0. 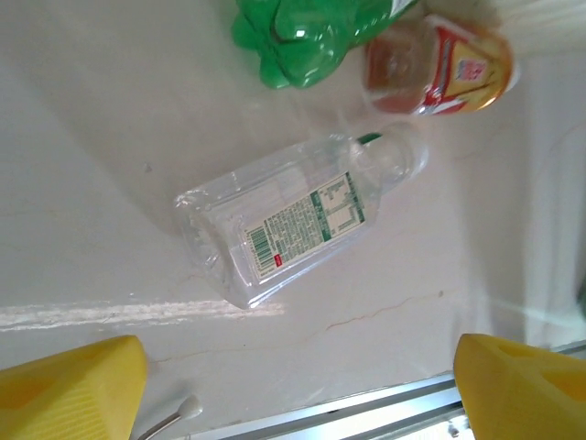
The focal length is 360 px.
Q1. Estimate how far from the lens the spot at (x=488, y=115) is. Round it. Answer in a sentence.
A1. The picture puts the spot at (x=488, y=115) at a depth of 0.34 m.

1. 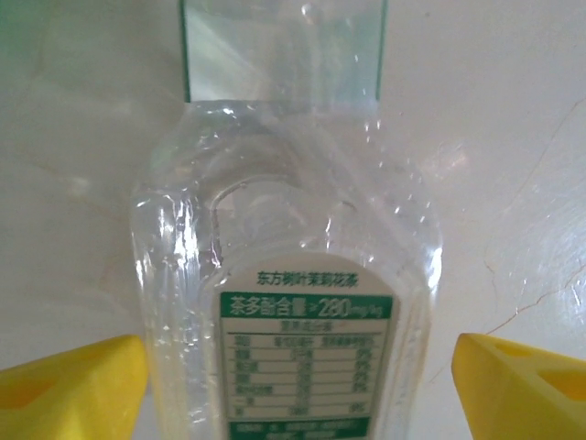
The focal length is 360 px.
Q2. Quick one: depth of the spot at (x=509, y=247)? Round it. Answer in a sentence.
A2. The estimated depth of the spot at (x=509, y=247) from the camera is 0.14 m.

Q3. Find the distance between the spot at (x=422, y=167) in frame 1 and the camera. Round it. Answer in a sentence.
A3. The spot at (x=422, y=167) in frame 1 appears at a camera distance of 0.12 m.

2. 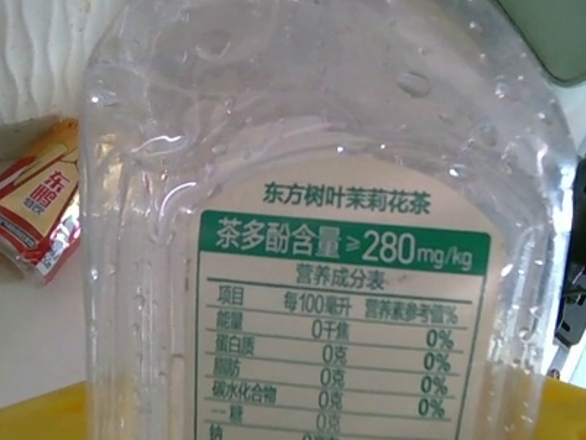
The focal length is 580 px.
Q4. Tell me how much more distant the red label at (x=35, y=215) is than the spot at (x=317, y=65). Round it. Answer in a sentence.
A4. The camera's distance to the red label at (x=35, y=215) is greater than its distance to the spot at (x=317, y=65) by 0.25 m.

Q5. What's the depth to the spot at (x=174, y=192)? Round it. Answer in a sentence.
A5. The picture puts the spot at (x=174, y=192) at a depth of 0.06 m.

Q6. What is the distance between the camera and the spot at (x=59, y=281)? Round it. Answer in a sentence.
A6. The distance between the lens and the spot at (x=59, y=281) is 0.36 m.

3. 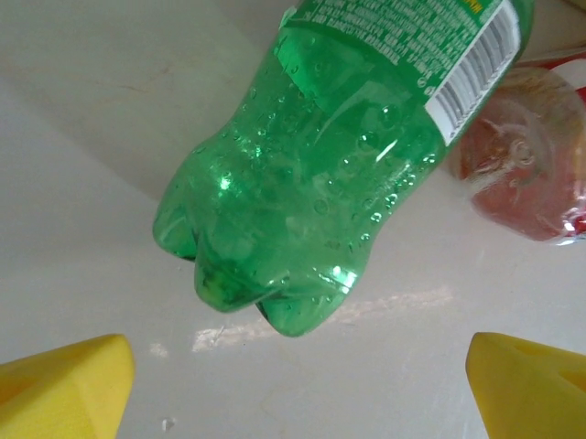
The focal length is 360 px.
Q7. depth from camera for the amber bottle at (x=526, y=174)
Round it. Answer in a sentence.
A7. The depth at the amber bottle at (x=526, y=174) is 0.11 m.

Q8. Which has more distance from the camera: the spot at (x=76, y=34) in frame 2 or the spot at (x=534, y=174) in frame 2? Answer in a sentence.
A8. Measured from the camera, the farther of the spot at (x=534, y=174) in frame 2 and the spot at (x=76, y=34) in frame 2 is the spot at (x=76, y=34) in frame 2.

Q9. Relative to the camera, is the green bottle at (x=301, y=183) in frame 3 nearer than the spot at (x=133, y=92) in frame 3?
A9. yes

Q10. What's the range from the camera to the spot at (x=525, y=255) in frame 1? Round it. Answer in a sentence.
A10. The camera is separated from the spot at (x=525, y=255) in frame 1 by 0.14 m.

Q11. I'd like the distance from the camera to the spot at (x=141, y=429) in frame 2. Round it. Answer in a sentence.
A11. The spot at (x=141, y=429) in frame 2 lies at roughly 0.06 m from the camera.

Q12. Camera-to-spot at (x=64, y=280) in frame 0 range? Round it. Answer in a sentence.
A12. Relative to the camera, the spot at (x=64, y=280) in frame 0 sits at a depth of 0.18 m.

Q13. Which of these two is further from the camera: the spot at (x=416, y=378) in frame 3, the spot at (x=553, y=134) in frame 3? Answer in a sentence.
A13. Given the spot at (x=416, y=378) in frame 3 and the spot at (x=553, y=134) in frame 3, the farther one from the lens is the spot at (x=416, y=378) in frame 3.

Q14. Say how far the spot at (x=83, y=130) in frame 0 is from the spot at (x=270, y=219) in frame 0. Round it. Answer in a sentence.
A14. The distance separating the spot at (x=83, y=130) in frame 0 and the spot at (x=270, y=219) in frame 0 is roughly 0.10 m.

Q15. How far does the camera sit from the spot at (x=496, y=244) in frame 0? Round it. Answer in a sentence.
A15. Relative to the camera, the spot at (x=496, y=244) in frame 0 sits at a depth of 0.39 m.

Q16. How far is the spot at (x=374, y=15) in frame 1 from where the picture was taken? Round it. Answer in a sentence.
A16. Judging by eye, the spot at (x=374, y=15) in frame 1 is 0.10 m from the camera.

